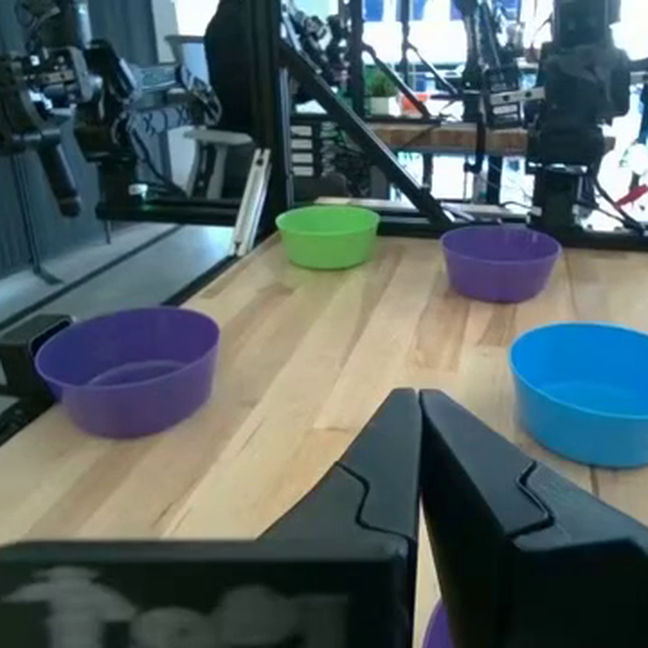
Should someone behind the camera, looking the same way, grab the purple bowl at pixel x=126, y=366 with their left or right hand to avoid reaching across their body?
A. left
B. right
A. left
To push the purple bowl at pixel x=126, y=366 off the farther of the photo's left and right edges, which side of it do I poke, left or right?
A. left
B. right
A. left
